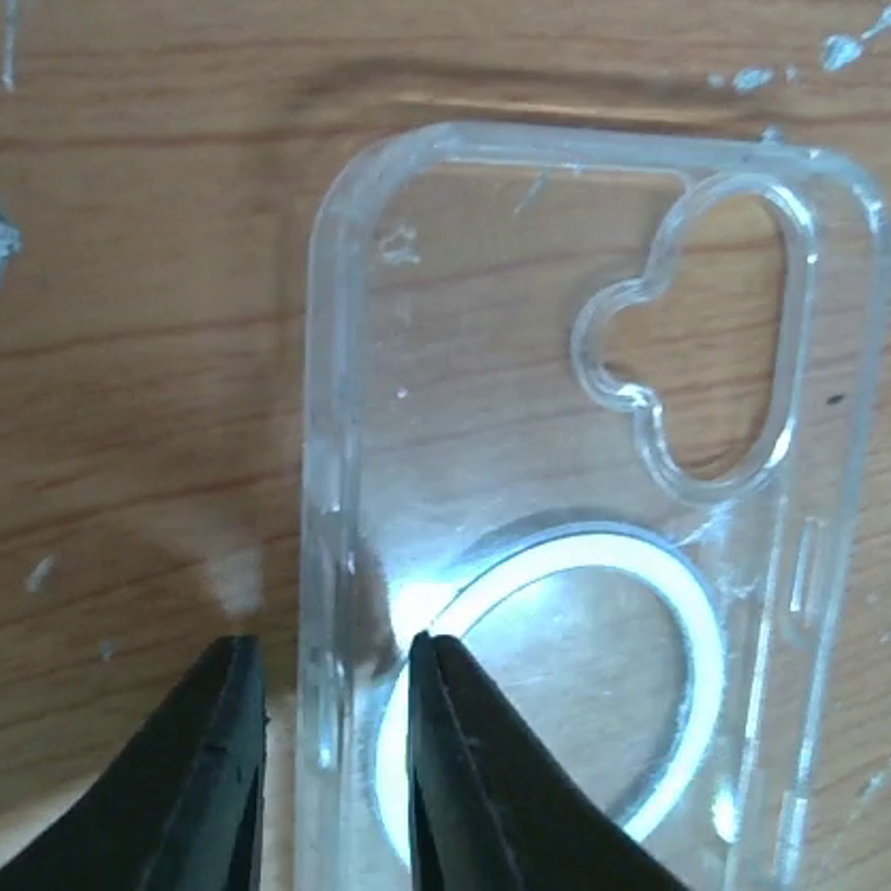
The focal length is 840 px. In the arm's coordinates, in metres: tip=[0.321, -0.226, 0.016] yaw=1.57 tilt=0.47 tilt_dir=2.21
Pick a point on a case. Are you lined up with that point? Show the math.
Case: at (498, 494)
Going straight down, the gripper lands at: (320, 667)
Gap right in the picture ≈ 0.024 m
Gap up in the picture ≈ 0.019 m
Picture right, in the arm's axes = (cos(yaw), sin(yaw)) = (cos(1.57), sin(1.57)) = (0.001, 1.000)
Picture up, in the arm's axes = (-sin(yaw), cos(yaw)) = (-1.000, 0.001)
Move = gap right × picture right + gap up × picture up = 0.024 × (0.001, 1.000) + 0.019 × (-1.000, 0.001) = (-0.019, 0.024) m
Target = tip + move = (0.321, -0.226) + (-0.019, 0.024) = (0.302, -0.202) m
Distance to move = √((-0.019)² + 0.024²) = 0.031 m
Lined up (within 0.02 m)? 0.031 ≥ 0.02, so no
